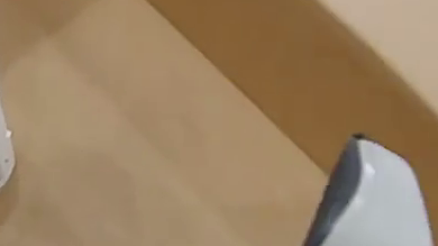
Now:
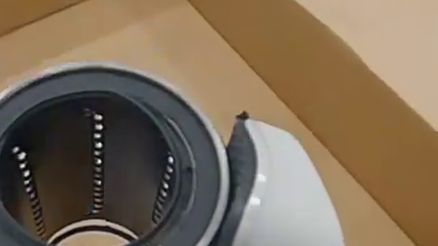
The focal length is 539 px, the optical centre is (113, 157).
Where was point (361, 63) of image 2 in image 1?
out of view
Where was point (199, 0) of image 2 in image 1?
out of view
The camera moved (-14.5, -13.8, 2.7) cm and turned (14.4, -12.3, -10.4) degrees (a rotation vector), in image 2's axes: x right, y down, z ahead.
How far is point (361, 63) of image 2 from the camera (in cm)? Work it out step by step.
In image 1: out of view, so can't triangulate
Estimated depth: about 27.1 cm
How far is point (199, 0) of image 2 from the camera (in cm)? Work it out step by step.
In image 1: out of view, so can't triangulate
Estimated depth: about 38.2 cm
